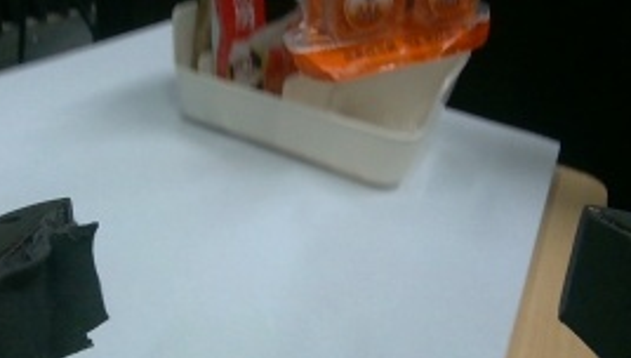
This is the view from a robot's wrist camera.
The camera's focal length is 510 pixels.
Is the spot at 217,85 nearer to the point the photo was taken from than the spot at 85,34? (Y/N)
Answer: Y
Please tell me the depth of the tray at pixel 328,135 as seen from the camera.
Answer: 40.6cm
What's the depth of the spot at 319,293 in this frame?
Answer: 30.5cm
